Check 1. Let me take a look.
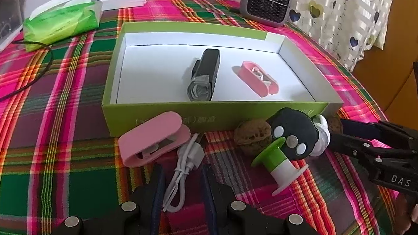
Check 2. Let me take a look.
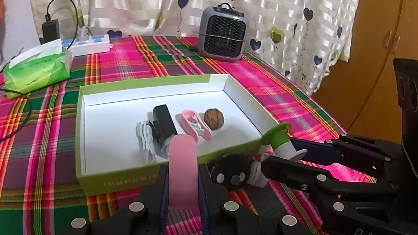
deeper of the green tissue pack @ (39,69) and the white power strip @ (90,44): The white power strip
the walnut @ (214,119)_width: 1.1 inches
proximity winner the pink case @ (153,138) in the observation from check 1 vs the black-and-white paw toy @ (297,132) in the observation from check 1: The pink case
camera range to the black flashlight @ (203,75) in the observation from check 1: 6.3 inches
